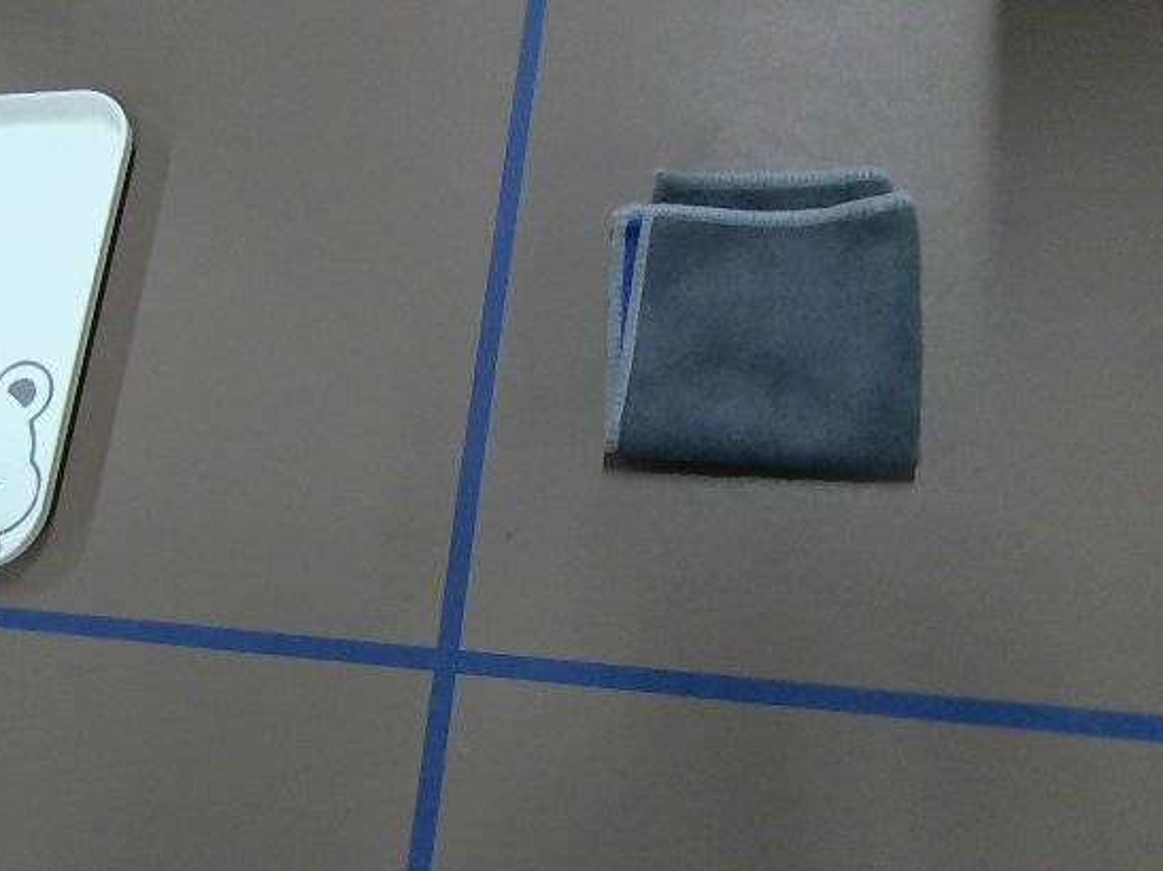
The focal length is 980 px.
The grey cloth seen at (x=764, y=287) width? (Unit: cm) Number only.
12.8
